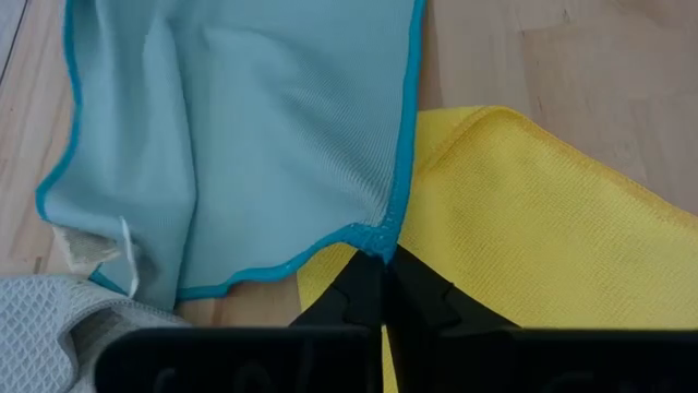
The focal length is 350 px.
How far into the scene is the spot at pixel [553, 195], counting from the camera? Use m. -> ~0.176 meters
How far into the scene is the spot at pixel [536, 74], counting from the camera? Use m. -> ~0.200 meters
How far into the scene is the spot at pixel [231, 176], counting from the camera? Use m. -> ~0.222 meters
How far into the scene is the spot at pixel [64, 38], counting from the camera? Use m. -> ~0.280 meters
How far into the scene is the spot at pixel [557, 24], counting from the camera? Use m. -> ~0.204 meters
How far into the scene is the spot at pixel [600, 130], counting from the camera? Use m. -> ~0.183 meters
